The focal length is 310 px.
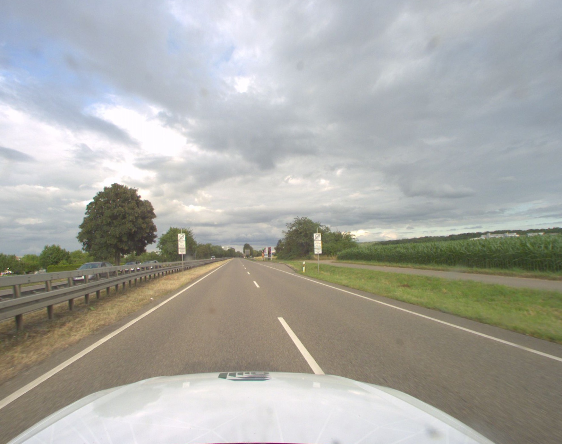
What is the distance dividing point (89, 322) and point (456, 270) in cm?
2086

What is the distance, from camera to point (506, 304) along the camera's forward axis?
33.9 ft

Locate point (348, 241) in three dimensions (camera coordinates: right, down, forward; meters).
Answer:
(12.70, 3.86, 63.07)

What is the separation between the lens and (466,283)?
14.6m

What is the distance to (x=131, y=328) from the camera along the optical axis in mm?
6226

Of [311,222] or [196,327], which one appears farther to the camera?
[311,222]

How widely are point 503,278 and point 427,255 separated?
9062mm

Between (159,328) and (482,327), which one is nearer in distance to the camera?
(159,328)

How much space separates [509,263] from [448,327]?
14.8 m

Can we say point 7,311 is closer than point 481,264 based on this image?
Yes

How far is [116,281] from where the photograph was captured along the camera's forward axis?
470 inches

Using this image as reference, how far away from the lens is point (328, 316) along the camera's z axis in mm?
7872

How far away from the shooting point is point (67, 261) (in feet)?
233

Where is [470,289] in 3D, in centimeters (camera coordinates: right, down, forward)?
(735, 271, 1324)

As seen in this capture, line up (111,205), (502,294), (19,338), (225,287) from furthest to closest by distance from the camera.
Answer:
(111,205), (225,287), (502,294), (19,338)

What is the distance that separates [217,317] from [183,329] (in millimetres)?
1414

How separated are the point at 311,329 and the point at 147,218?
4698 cm

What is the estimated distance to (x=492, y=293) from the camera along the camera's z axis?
12.2 metres

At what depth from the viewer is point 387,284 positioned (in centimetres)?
1706

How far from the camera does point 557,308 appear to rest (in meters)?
9.60

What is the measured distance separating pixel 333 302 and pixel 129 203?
1734 inches

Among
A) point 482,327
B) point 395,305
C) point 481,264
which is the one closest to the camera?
point 482,327

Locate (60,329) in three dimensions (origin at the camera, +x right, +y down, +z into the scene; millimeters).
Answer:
(-4743, 2249, 5927)
